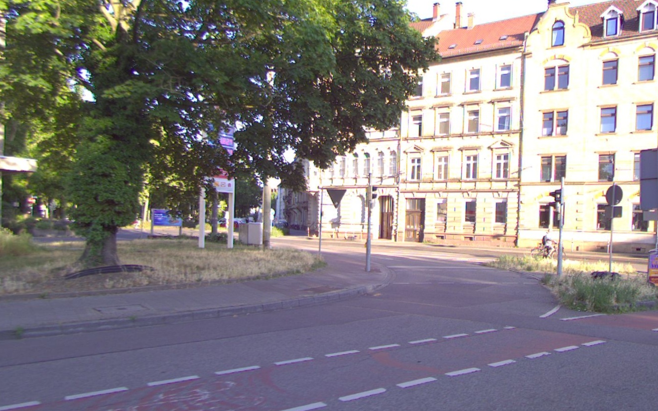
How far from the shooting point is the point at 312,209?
52.4 meters

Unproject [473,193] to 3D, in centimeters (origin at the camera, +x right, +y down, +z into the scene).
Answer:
(1212, -98, 4109)

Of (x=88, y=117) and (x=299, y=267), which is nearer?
(x=88, y=117)

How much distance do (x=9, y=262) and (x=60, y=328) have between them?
21.6 feet

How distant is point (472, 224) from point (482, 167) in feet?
15.3

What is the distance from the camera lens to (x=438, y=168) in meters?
43.8

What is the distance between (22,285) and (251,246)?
46.8 feet

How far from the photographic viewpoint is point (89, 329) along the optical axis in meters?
7.87

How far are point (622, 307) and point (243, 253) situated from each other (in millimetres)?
13370

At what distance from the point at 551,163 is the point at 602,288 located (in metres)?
30.3

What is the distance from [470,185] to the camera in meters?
41.4

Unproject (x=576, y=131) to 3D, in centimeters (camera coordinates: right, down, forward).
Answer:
(1864, -536, 3648)

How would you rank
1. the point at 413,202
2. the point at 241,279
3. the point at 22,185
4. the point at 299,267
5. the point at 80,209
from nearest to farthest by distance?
the point at 80,209 → the point at 241,279 → the point at 299,267 → the point at 22,185 → the point at 413,202

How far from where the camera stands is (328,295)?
37.9 feet

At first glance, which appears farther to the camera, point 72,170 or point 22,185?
point 22,185

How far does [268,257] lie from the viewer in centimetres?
1789

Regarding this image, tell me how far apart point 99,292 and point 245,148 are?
21.4 ft

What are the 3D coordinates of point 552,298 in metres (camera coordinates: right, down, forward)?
(5.37, 2.15, 11.46)

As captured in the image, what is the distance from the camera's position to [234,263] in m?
15.3

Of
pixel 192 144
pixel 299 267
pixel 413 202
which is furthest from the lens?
pixel 413 202

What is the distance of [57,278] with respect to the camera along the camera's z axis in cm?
1066

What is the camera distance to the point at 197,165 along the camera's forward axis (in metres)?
18.3

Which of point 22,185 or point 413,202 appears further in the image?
point 413,202
